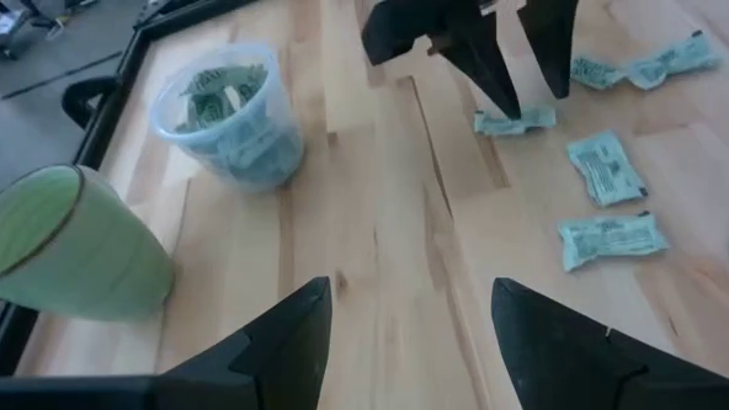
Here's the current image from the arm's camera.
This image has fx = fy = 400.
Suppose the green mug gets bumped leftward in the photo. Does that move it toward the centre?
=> no
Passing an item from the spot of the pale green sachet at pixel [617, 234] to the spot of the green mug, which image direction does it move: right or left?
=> left
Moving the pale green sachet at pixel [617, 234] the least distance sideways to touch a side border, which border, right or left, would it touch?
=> right
